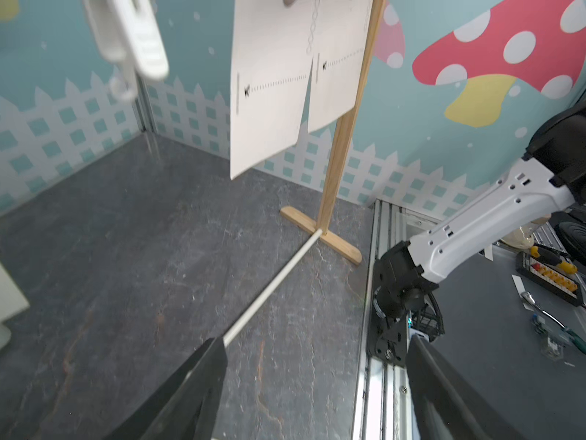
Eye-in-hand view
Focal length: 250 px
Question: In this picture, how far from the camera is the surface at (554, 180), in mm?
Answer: 255 mm

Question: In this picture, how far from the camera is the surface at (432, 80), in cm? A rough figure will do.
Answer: 48 cm

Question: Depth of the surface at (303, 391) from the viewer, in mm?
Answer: 378 mm

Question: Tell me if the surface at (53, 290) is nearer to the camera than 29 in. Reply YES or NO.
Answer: YES

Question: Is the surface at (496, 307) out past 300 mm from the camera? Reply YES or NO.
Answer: YES

